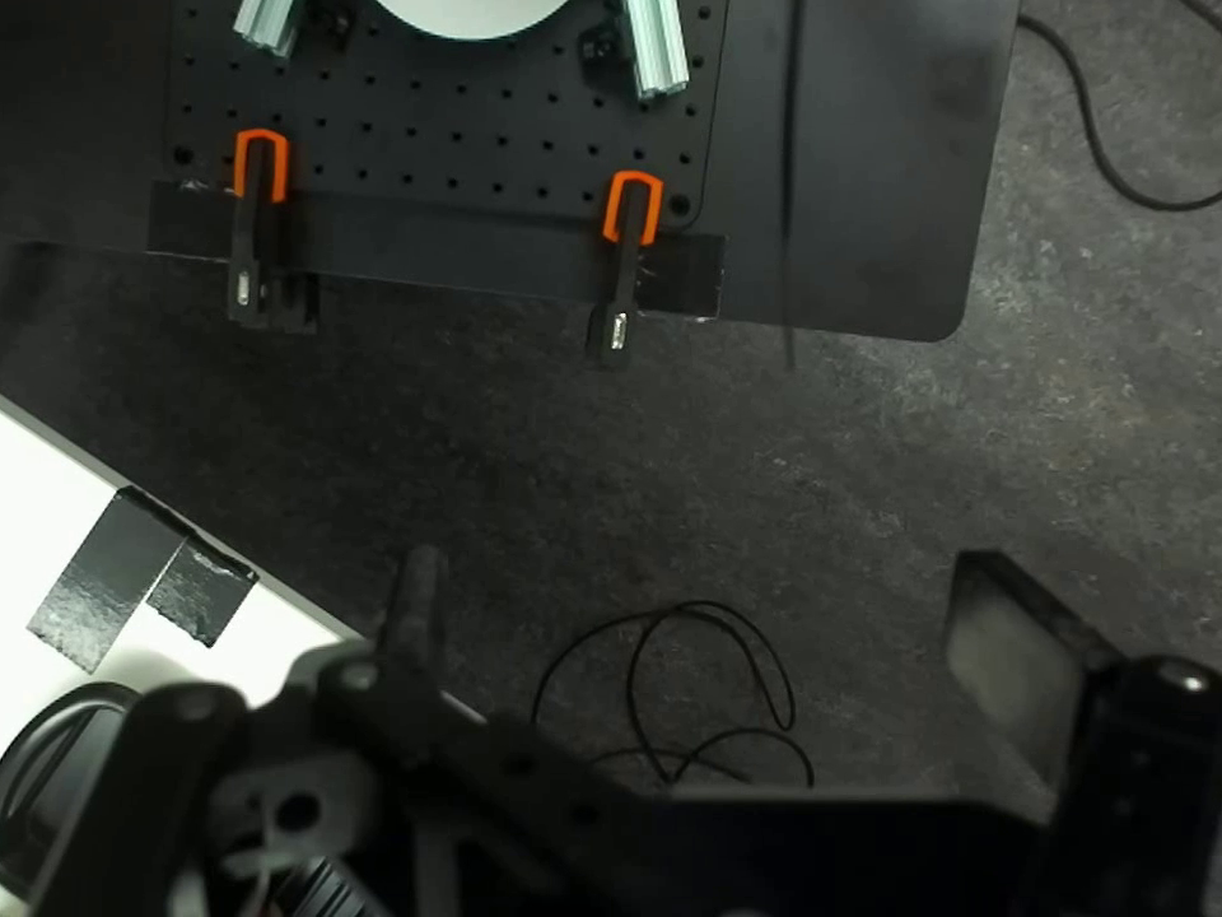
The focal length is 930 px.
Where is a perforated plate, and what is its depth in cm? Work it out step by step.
Position in the image: (433, 122)
Opposite edges: (169, 76), (711, 114)
Span in the image = √((711 − 169)² + (114 − 76)²) = 543 px
True span ≈ 30.2 cm
Distance from the camera = focal length × true span / span in the image = 930 × 30.2 / 543 = 51.7 cm
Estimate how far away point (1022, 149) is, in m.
1.252
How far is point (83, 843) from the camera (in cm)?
8.7
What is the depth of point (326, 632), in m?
0.566
